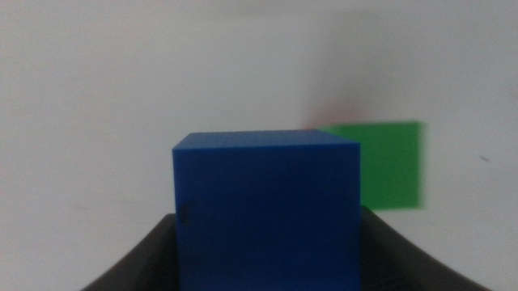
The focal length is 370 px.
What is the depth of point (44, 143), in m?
0.288
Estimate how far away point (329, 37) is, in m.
0.303
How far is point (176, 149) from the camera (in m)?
0.108
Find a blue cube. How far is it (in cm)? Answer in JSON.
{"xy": [267, 183], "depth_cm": 10.7}
